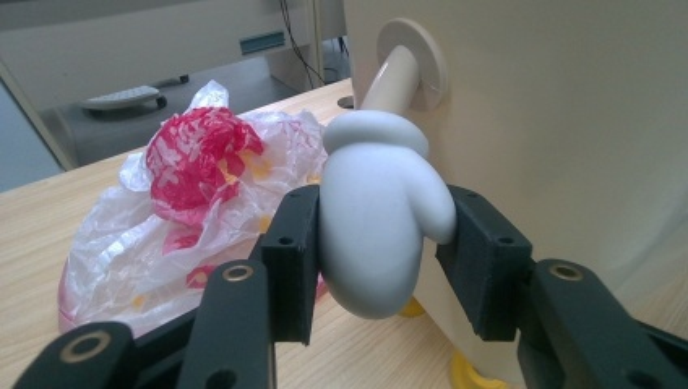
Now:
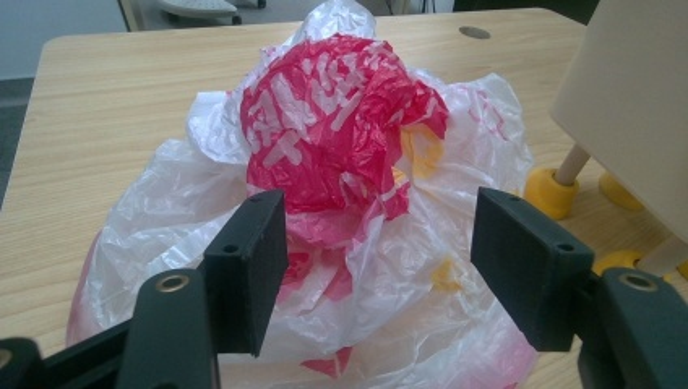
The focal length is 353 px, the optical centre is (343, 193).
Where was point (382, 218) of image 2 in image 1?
moved
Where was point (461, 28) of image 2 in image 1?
[342, 98]
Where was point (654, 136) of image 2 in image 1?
[423, 270]
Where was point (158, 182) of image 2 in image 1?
moved
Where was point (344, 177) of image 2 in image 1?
moved
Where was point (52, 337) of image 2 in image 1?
out of view
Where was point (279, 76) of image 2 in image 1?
moved
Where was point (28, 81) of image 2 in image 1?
out of view
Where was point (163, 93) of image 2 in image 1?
[25, 266]
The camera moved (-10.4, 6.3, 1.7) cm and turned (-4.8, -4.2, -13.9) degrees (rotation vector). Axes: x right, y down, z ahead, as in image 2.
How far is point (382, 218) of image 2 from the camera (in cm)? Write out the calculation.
In image 1: it moved, so can't triangulate
Depth by eye: about 14.2 cm
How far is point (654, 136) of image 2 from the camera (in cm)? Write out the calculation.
In image 1: (423, 270)
Lens distortion: small
Without the rotation = (423, 270) rotated by (4.8, 4.2, 13.9) degrees = (431, 261)
Disparity in x = 431 - 654 = -223 px
Pixels from centre = 431 - 343 = 88 px
Depth = (focal length * move right - pixels from centre * move ahead) / disparity = (353 * (-10.4) - 88 * 1.7) / (-223) = (-3671.2 - 149.6) / (-223) = -3820.8 / (-223) = 17.1 cm
